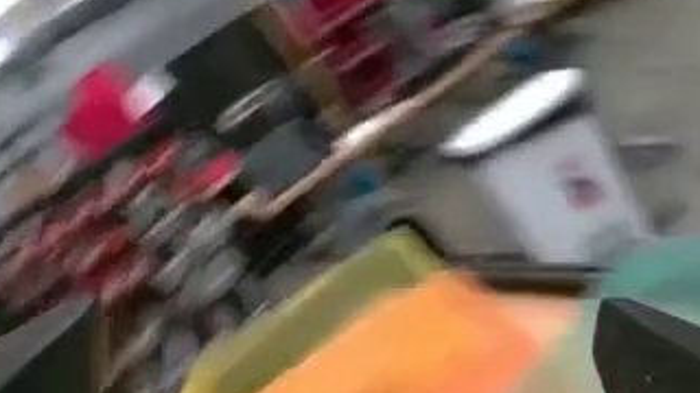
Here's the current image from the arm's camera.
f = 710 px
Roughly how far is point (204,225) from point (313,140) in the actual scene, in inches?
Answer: Approximately 19.3 in
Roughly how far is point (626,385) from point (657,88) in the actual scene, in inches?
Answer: Approximately 148.4 in
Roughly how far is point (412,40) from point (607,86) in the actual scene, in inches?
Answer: Approximately 45.4 in
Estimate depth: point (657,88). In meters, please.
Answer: Approximately 3.547 m
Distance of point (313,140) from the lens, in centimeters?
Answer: Approximately 246.6 cm
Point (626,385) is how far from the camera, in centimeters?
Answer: Approximately 10.2 cm
